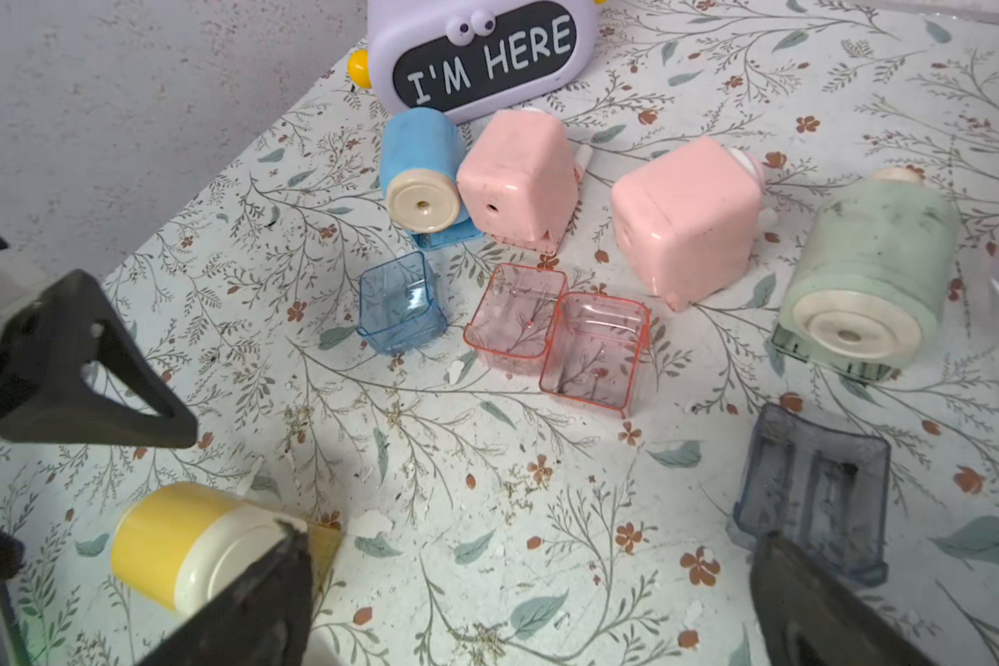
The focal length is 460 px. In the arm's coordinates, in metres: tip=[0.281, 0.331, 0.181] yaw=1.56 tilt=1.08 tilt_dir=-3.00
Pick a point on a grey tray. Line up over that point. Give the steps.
Grey tray: at (812, 493)
Going straight down, the gripper lands at: (626, 614)
Error right in the image ~ 0.095 m
Error up in the image ~ 0.047 m
Image right, in the arm's axes = (cos(yaw), sin(yaw)) = (cos(1.56), sin(1.56)) = (0.011, 1.000)
Image up, in the arm's axes = (-sin(yaw), cos(yaw)) = (-1.000, 0.011)
Move = error right * image right + error up * image up = 0.095 * (0.011, 1.000) + 0.047 * (-1.000, 0.011) = (-0.046, 0.096) m
New position = tip + move = (0.281, 0.331) + (-0.046, 0.096) = (0.235, 0.427) m
Distance to move = sqrt((-0.046)**2 + 0.096**2) = 0.106 m
Lined up already (within 0.02 m)? 0.106 >= 0.02, so no
